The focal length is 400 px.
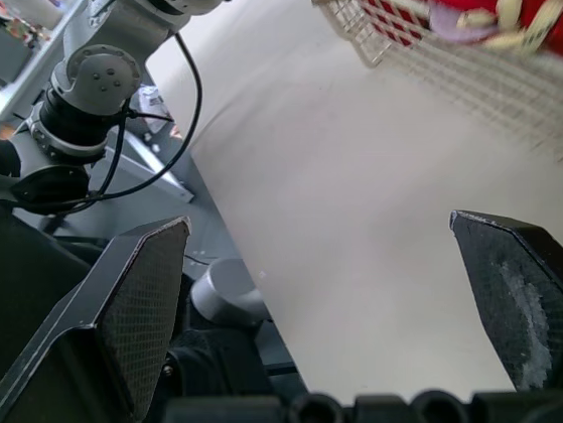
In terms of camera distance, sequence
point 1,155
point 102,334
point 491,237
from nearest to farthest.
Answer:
point 102,334 < point 491,237 < point 1,155

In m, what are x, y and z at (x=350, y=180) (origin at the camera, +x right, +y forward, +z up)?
(0.049, 0.271, 0.021)

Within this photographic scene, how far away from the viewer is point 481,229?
8.8cm

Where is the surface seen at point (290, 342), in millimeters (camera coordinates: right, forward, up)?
(6, 253, -85)

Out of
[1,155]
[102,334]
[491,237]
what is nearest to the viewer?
[102,334]

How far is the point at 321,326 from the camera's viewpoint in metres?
0.243

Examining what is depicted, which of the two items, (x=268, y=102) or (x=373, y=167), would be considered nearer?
(x=373, y=167)

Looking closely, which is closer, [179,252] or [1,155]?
[179,252]

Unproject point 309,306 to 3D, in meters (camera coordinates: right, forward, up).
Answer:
(0.019, 0.254, -0.062)

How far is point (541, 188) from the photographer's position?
0.643 ft

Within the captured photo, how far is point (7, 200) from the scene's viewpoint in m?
0.335

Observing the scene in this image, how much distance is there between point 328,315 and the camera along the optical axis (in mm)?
243

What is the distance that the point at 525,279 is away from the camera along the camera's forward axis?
2.75 inches

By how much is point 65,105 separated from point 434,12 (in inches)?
11.31

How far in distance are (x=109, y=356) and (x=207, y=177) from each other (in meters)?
0.316

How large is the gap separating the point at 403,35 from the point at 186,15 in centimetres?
15.7

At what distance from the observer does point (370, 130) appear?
0.277 meters

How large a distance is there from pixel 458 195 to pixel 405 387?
0.358 ft

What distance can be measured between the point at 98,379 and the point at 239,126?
32.6cm

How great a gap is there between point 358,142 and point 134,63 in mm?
181

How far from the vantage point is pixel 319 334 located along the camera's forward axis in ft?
0.794

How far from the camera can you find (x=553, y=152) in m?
0.198

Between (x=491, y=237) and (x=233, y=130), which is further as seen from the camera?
(x=233, y=130)
